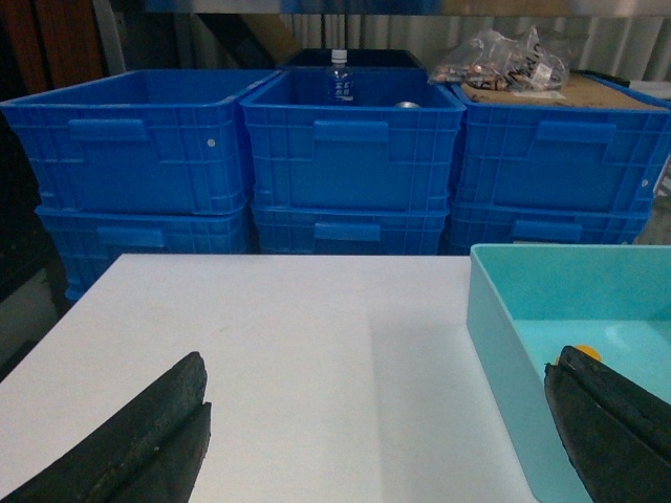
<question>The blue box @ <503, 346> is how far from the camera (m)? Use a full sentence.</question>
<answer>Looking through the camera, the blue box @ <503, 346> is about 0.362 m away.</answer>
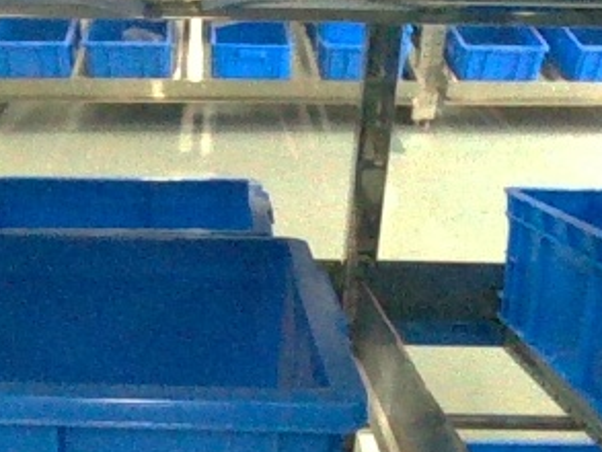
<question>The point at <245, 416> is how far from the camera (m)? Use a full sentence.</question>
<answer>Looking through the camera, the point at <245, 416> is about 0.338 m away.</answer>
